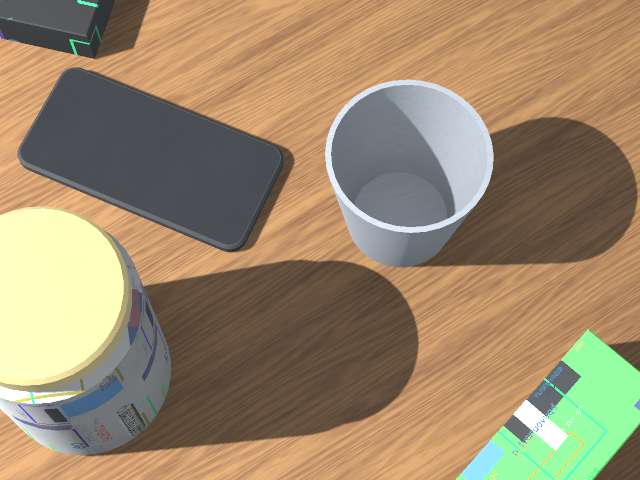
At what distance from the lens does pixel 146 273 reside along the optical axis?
0.70 meters

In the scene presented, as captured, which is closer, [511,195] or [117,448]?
[117,448]

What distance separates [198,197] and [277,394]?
121 mm

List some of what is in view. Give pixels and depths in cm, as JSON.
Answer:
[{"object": "cup", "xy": [407, 168], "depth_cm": 71.2}]

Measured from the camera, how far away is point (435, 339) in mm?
685

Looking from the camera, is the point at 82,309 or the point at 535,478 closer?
the point at 82,309

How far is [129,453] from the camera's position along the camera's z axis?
0.66m

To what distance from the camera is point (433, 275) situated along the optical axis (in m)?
0.70

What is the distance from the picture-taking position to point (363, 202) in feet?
2.33

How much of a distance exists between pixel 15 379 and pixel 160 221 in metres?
0.19

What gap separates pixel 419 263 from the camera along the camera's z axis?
69.9 centimetres

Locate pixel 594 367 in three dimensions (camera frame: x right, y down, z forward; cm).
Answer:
(14.1, 6.5, 64.0)

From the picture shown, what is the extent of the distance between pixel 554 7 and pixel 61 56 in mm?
299

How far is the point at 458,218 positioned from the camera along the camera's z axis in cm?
61.7

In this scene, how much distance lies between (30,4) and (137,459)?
0.27 metres

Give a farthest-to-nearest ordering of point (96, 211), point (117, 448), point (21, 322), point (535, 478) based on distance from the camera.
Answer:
point (96, 211) → point (117, 448) → point (535, 478) → point (21, 322)

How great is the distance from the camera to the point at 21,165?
2.370ft

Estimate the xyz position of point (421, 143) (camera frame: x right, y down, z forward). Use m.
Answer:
(0.056, -0.053, 0.687)
